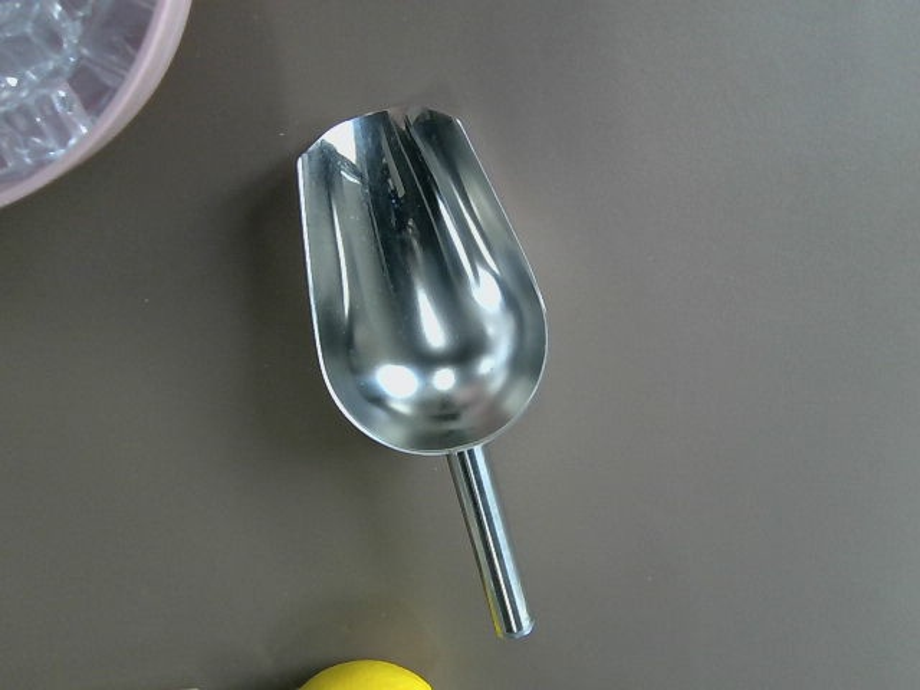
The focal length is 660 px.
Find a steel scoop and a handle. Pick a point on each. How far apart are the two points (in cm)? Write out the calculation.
Steel scoop: pixel (429, 316), depth ≈ 29.4 cm
Handle: pixel (470, 473), depth ≈ 28.9 cm
Gap across the image ≈ 7.1 cm
Depth gap = 29.4 - 28.9 = 0.5 cm
Total distance = sqrt(gap across the image^2 + depth gap^2) = sqrt(7.1^2 + 0.5^2) = 7.1 cm
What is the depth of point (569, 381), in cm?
33.2
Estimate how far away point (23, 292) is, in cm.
30.1
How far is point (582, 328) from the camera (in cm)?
32.4
